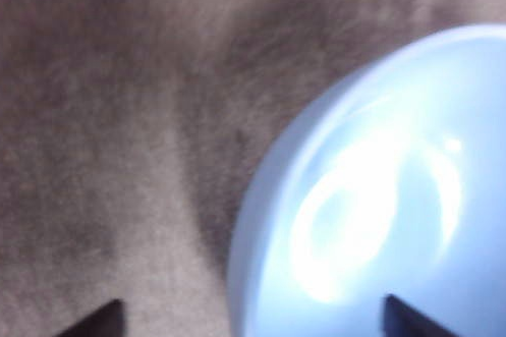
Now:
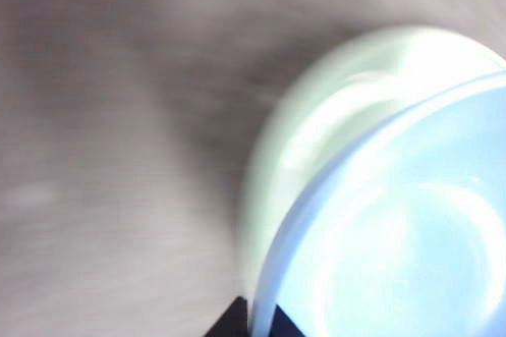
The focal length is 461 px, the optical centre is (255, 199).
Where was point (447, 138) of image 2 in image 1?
out of view
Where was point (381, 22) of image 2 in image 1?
out of view
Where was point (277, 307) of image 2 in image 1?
on the gripper
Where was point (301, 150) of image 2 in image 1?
out of view
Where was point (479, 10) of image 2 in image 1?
out of view
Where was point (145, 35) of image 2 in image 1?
out of view
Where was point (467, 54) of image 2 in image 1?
out of view
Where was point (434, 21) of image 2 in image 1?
out of view
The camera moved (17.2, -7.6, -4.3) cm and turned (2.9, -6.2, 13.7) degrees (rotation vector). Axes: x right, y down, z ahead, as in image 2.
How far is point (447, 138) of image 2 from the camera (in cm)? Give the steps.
Match in image 1: out of view, so can't triangulate
Depth ≈ 13.8 cm
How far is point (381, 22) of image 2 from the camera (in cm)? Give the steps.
Match in image 1: out of view, so can't triangulate
Depth ≈ 26.1 cm
